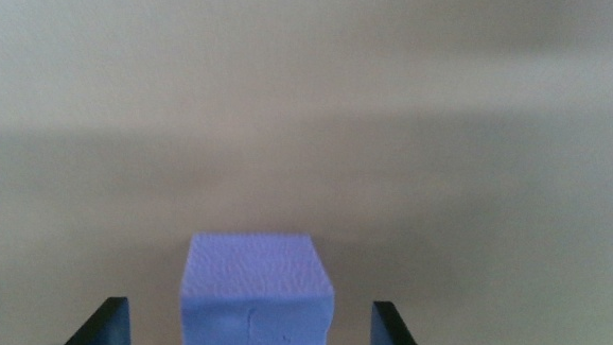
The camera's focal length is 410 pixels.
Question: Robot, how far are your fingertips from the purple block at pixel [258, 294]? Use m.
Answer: 0.026 m

